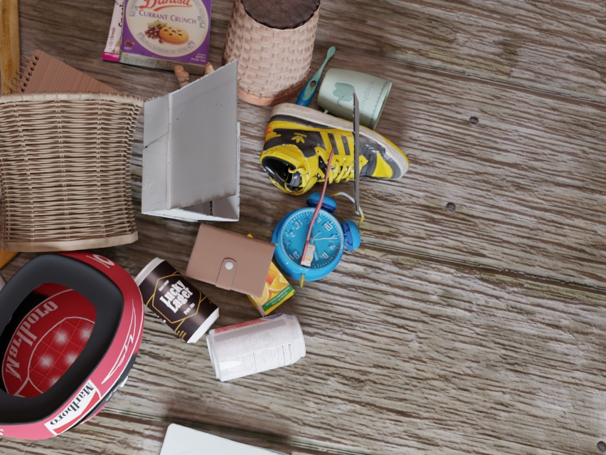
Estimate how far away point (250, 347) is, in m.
0.940
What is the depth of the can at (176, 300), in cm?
98.6
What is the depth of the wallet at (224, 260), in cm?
99.1
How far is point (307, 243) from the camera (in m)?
0.979
